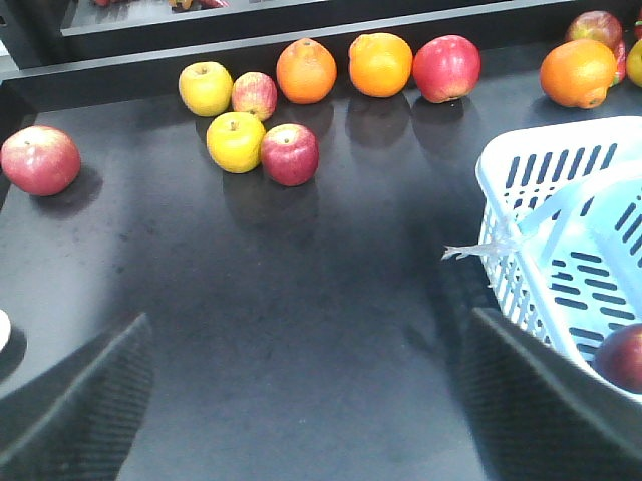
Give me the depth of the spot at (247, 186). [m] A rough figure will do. About 0.66 m
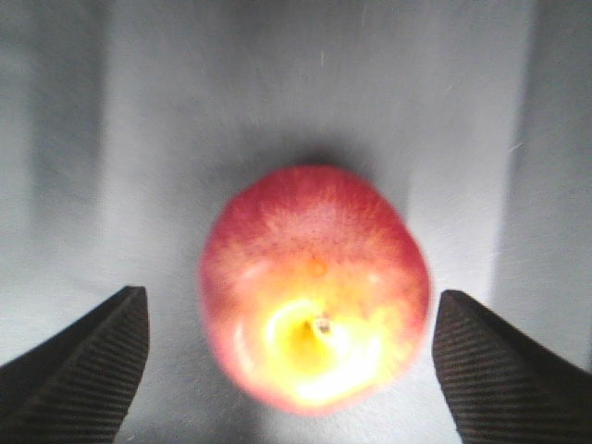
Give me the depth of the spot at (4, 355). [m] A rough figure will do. About 0.21 m
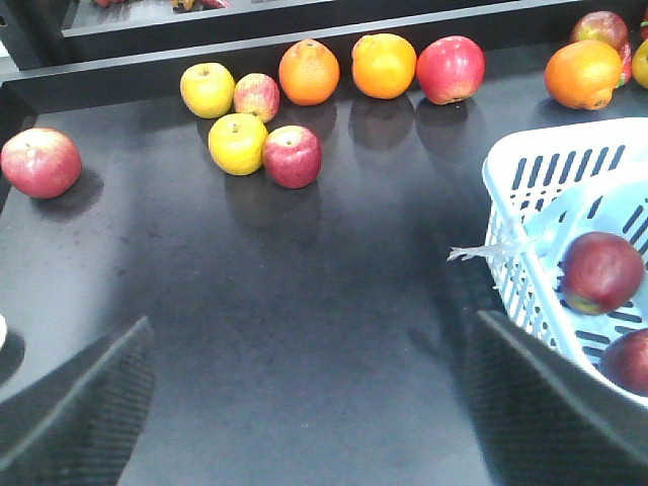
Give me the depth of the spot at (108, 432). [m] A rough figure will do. About 0.10 m
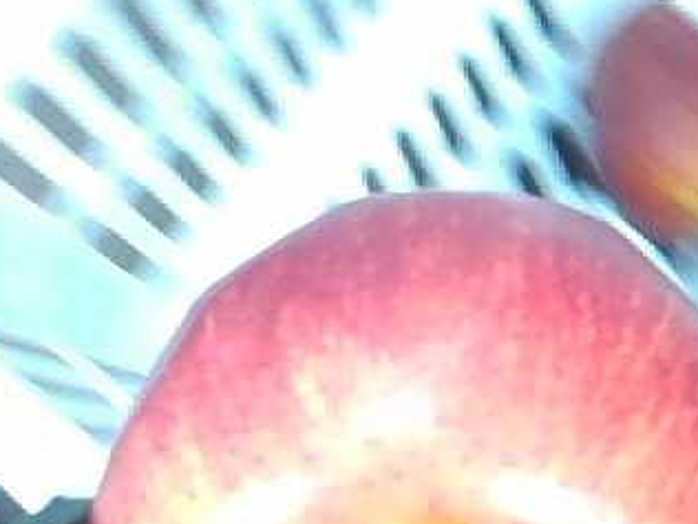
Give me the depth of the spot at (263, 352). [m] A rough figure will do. About 0.10 m
